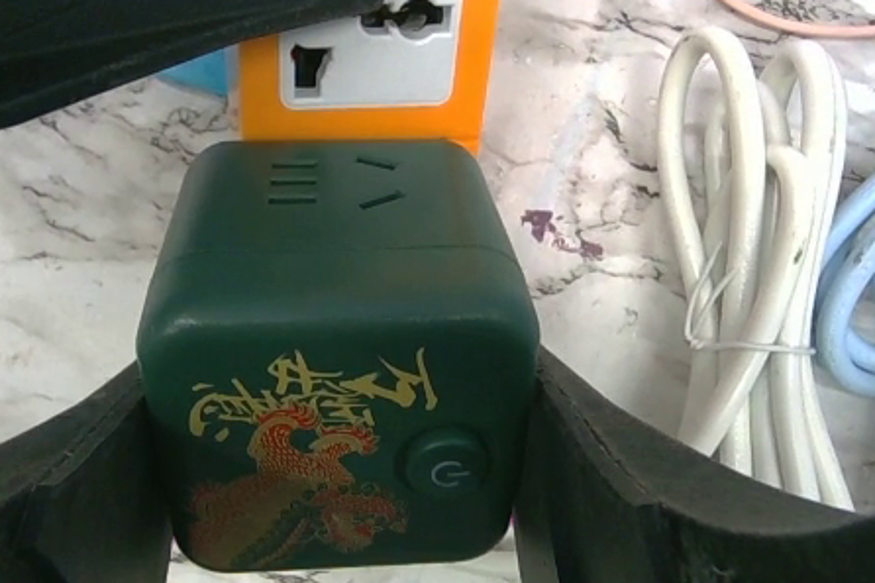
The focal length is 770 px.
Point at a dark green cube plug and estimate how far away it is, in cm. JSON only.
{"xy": [338, 336], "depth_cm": 10.2}
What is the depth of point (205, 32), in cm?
11.8
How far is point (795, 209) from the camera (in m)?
0.18
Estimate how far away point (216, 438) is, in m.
0.11
